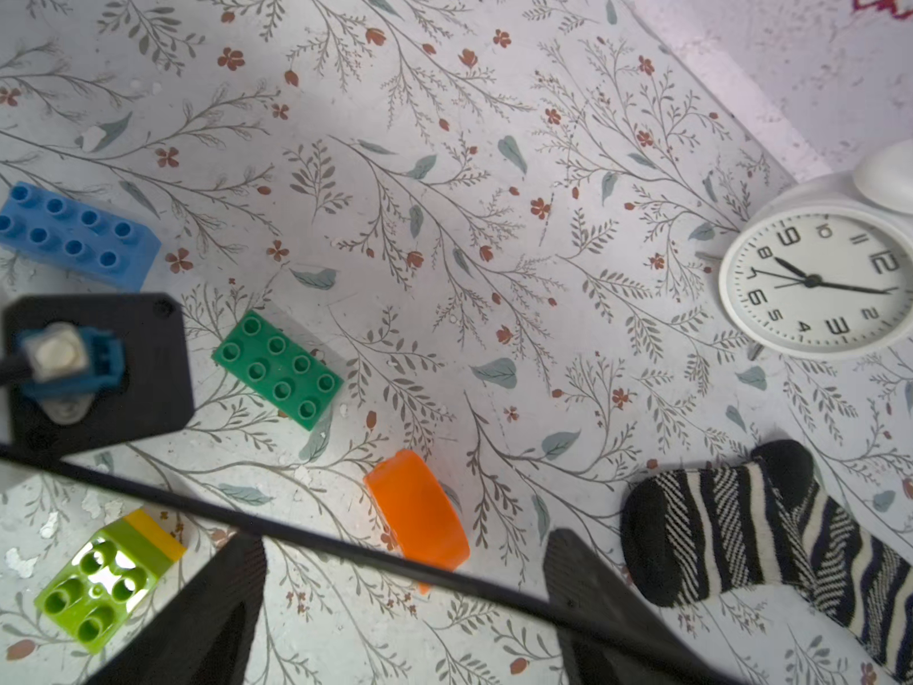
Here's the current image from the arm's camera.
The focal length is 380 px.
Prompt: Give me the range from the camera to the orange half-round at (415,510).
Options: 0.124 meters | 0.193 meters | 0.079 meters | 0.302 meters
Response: 0.193 meters

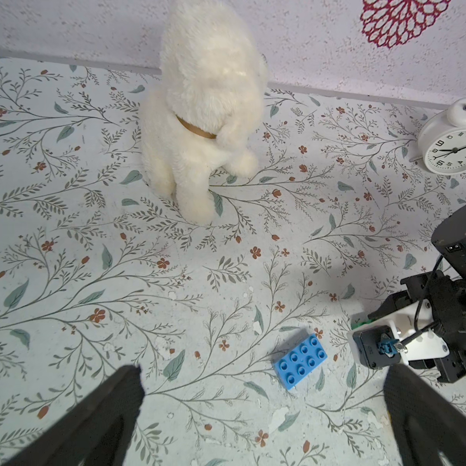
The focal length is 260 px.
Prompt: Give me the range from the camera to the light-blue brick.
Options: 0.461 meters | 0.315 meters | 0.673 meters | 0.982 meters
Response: 0.315 meters

